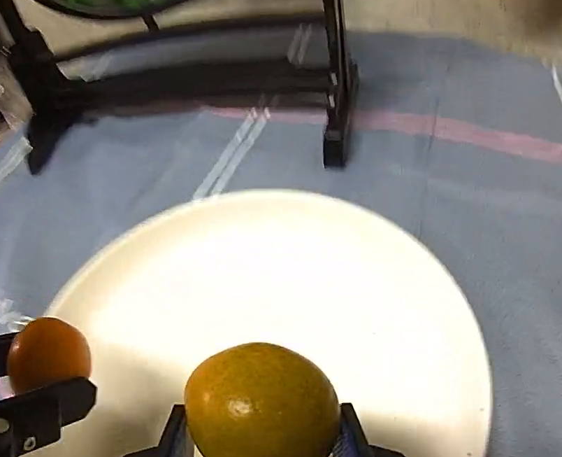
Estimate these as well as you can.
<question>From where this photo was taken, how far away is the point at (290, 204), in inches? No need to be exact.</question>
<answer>Depth: 11 inches.</answer>
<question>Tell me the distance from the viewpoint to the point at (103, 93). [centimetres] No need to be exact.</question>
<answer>44 centimetres from the camera.</answer>
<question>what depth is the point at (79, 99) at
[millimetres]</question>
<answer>It's 449 millimetres away.</answer>
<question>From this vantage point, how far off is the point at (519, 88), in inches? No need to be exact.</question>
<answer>About 14 inches from the camera.</answer>
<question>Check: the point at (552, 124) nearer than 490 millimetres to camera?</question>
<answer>yes</answer>
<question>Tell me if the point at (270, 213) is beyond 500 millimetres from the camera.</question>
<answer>no</answer>
